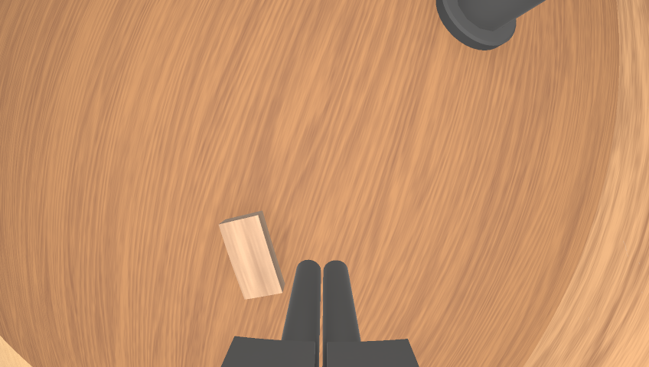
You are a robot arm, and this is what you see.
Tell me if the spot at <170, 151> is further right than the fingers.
nope
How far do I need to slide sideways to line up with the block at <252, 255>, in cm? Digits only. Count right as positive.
-6.3
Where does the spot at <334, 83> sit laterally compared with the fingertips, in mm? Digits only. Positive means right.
+11
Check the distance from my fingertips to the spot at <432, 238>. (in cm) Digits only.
17.8
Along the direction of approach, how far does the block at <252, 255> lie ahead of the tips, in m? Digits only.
0.118
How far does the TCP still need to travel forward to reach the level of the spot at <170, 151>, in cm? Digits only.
13.9
